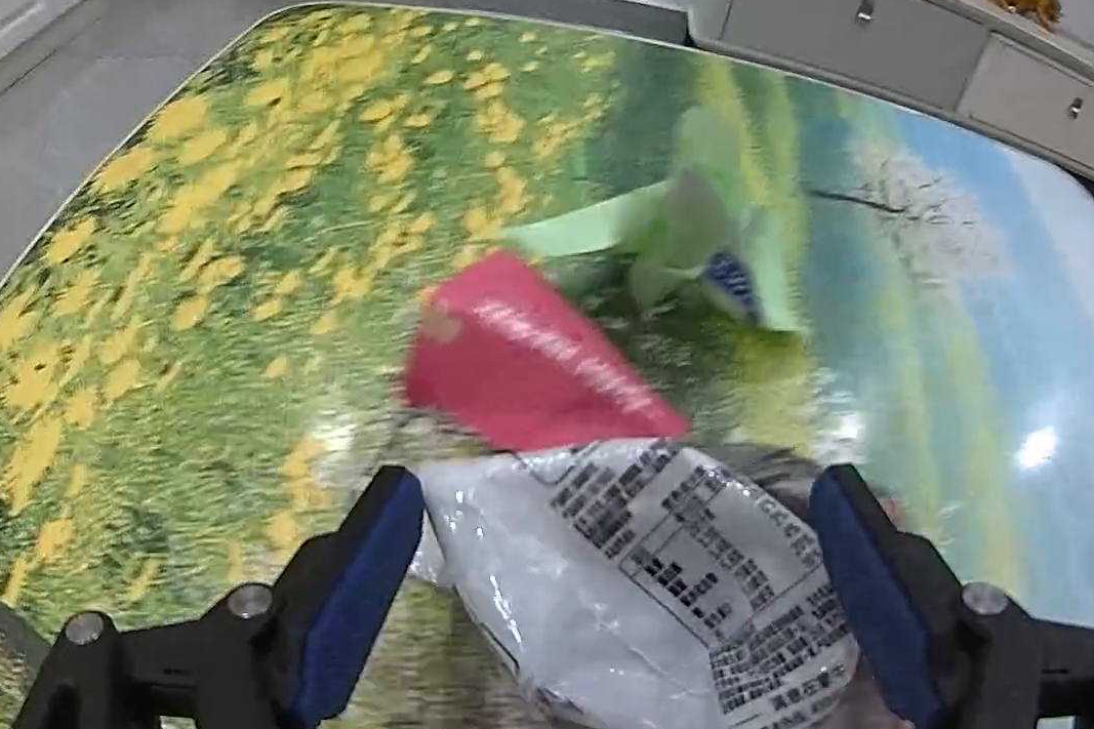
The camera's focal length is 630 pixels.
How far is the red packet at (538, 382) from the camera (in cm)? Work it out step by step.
Actual span: about 4.0 cm
Opposite edges: (485, 440), (593, 323)
Apparent span = sqrt((593 - 485)^2 + (440 - 323)^2) = 159 px
Distance from the camera = focal length * actual span / apparent span = 630 * 4.0 / 159 = 15.8 cm
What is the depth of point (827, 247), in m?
0.251
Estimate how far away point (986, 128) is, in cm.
129.1
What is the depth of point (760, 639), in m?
0.106
